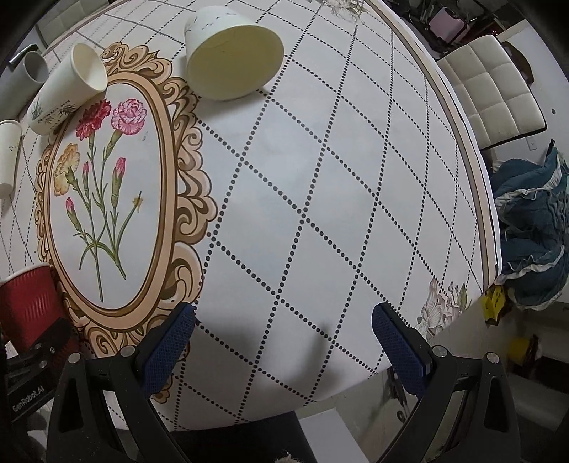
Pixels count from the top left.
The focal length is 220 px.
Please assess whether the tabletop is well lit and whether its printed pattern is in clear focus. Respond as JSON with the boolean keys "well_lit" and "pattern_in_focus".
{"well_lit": true, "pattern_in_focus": true}
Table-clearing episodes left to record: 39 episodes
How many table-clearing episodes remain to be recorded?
39 episodes
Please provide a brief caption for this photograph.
Black gripper above a floral-patterned table
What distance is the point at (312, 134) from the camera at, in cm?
16.6cm.
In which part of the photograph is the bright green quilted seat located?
The quilted seat is at the upper right, but it is cream-coloured rather than bright green.
